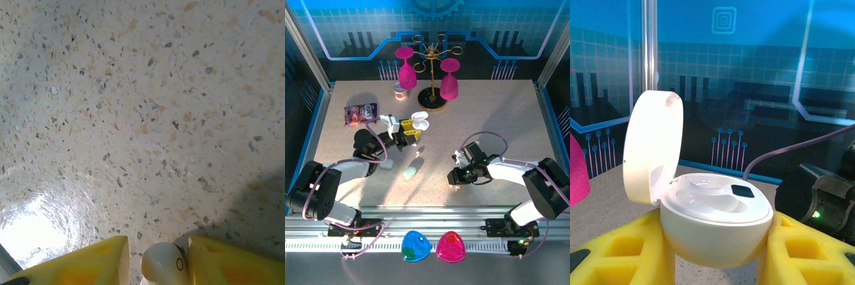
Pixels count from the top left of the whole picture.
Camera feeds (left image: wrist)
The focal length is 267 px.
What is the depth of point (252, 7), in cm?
6.7
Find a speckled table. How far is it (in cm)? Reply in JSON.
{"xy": [207, 107], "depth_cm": 7.9}
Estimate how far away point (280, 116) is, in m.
0.068
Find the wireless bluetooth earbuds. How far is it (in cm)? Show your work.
Position in the image: (164, 275)
Opposite edges: (142, 275), (188, 275)
Span in pixels = 188 - 142 = 46 px
Actual span ≈ 1.6 cm
Distance from the camera = focal length × actual span / span in pixels = 267 × 1.6 / 46 = 9.3 cm
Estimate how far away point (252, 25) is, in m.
0.068
